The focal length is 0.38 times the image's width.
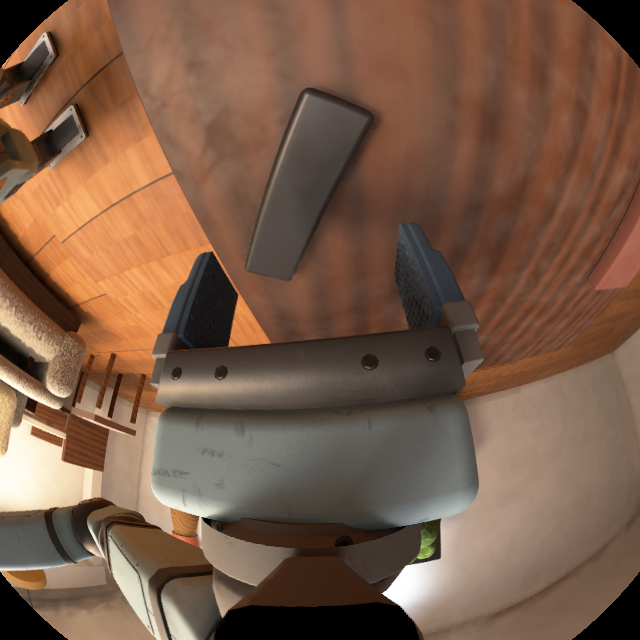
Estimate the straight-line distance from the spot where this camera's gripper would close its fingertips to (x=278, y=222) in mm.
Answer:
73

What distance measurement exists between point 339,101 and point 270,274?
0.525ft

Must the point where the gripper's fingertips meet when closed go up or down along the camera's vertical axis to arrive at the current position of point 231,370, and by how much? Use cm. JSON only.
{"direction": "down", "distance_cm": 4.6}

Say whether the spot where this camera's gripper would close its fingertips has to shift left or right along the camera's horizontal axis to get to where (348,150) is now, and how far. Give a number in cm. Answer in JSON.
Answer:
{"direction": "right", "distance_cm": 2.5}

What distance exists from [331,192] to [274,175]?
1.66 inches

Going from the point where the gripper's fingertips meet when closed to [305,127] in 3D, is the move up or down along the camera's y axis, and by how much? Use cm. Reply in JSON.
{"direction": "up", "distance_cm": 8.7}

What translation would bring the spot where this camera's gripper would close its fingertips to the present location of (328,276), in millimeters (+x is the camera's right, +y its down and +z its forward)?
(15, -14, 124)

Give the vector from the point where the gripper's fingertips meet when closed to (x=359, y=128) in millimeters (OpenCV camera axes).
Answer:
(31, -88, -8)

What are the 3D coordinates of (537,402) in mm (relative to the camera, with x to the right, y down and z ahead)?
(2819, 1069, 2167)

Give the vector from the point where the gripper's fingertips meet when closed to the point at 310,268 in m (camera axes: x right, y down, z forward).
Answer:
(-0.003, -0.020, 0.114)

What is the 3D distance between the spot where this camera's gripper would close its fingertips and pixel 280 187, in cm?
7.1

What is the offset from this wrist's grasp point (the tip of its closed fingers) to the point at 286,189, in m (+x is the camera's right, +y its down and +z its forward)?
(-0.017, -0.061, 0.028)

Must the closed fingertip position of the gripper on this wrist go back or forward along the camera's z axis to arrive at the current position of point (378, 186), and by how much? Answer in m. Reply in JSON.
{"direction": "forward", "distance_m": 0.040}

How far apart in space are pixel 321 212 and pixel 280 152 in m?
0.056

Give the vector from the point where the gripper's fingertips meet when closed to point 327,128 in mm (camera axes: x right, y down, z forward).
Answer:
(11, -87, -8)

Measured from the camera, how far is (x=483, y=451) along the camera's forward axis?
2.066 m

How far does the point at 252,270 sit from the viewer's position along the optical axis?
22.1cm

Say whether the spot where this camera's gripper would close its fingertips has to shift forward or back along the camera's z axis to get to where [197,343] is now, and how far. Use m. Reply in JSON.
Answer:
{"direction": "back", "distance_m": 0.030}

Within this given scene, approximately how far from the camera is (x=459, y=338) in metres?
0.070

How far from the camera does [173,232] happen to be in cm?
64.1
